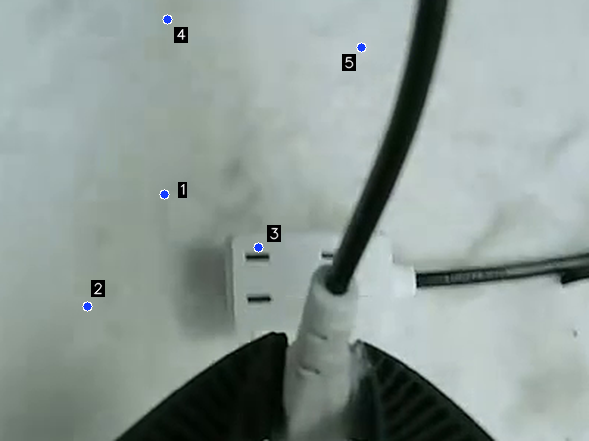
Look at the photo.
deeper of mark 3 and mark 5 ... mark 5
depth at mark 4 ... 0.25 m
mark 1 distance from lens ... 0.23 m
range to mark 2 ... 0.21 m
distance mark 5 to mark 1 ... 0.09 m
